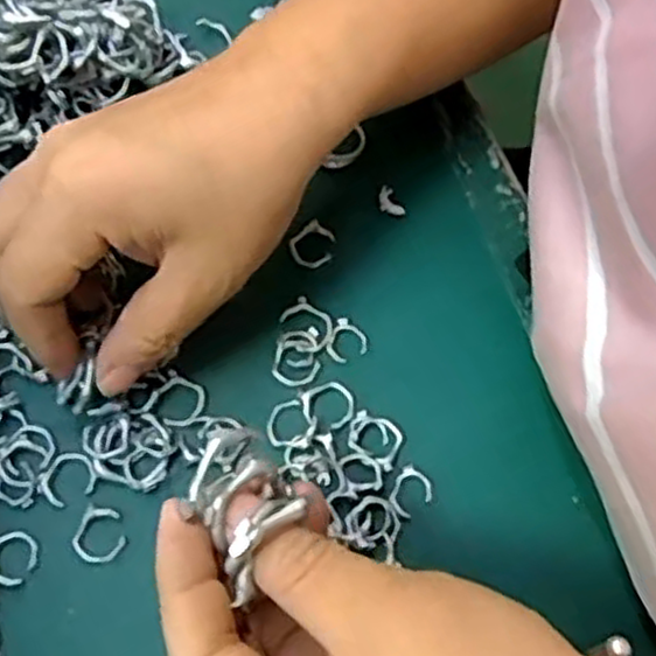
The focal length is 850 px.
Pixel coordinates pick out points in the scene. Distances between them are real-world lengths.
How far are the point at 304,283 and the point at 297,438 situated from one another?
0.198ft

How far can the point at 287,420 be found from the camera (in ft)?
0.99

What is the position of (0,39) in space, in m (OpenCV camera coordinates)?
(-0.123, -0.109, 0.323)

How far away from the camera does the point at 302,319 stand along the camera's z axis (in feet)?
1.03

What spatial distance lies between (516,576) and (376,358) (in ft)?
0.29

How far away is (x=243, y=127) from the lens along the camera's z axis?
9.95 inches

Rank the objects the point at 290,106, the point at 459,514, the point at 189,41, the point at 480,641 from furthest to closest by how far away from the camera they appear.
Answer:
the point at 189,41
the point at 459,514
the point at 290,106
the point at 480,641

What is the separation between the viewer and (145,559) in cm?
28.5

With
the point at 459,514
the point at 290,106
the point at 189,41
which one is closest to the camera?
the point at 290,106

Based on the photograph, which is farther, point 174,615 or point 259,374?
point 259,374

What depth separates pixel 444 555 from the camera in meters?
0.28

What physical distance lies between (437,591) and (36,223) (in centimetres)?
15.1

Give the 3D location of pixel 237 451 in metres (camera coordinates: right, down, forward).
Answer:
(-0.031, 0.042, 0.296)

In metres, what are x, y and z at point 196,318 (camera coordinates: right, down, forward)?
(-0.042, -0.003, 0.273)

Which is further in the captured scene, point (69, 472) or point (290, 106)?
point (69, 472)

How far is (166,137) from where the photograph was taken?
248 mm

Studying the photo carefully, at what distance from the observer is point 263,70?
0.854 feet

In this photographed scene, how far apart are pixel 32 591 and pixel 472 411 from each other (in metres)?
0.16

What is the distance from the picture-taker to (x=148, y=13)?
0.36m

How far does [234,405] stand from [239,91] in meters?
0.11

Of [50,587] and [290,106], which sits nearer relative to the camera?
[290,106]

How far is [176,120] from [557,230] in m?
0.13

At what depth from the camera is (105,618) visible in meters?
0.28
